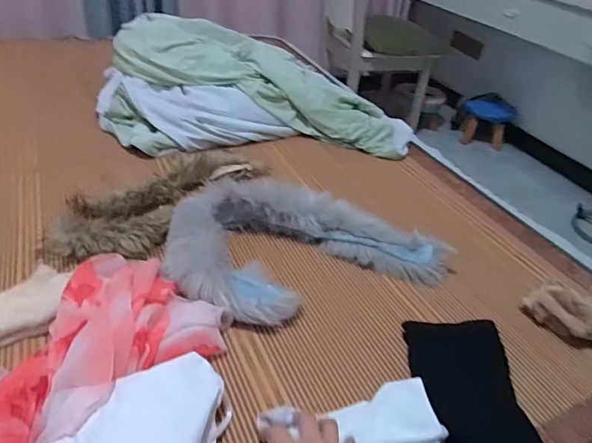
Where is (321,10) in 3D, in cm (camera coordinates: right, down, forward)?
(12.4, -100.2, 219.6)

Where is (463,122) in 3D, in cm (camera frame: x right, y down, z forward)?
(92.1, -54.3, 247.5)

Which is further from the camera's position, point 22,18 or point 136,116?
point 22,18

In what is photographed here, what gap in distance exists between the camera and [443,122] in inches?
100.60

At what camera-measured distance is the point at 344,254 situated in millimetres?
795

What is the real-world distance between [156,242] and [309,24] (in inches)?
69.88

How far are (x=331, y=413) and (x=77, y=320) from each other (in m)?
0.34

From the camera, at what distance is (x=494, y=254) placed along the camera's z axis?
2.827 ft

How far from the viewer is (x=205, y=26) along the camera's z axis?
138.6cm

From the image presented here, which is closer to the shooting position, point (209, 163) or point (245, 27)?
point (209, 163)

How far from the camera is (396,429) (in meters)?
0.52

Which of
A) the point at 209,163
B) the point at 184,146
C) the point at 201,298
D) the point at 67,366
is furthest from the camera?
the point at 184,146

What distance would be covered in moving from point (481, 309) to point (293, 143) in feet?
2.05

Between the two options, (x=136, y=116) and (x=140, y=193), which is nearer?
(x=140, y=193)

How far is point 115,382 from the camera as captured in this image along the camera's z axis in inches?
21.54

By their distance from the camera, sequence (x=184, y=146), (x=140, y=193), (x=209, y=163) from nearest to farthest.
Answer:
(x=140, y=193), (x=209, y=163), (x=184, y=146)

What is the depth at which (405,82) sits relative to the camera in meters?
2.66

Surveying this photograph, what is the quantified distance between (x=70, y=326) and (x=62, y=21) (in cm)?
176.5

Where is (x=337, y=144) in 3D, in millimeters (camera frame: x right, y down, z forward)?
(107, -197, 1176)

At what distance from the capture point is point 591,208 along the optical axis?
6.454 feet

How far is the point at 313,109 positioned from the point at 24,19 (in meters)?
1.41

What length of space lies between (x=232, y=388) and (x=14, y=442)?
224 millimetres

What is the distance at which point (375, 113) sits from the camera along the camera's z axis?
1254 millimetres
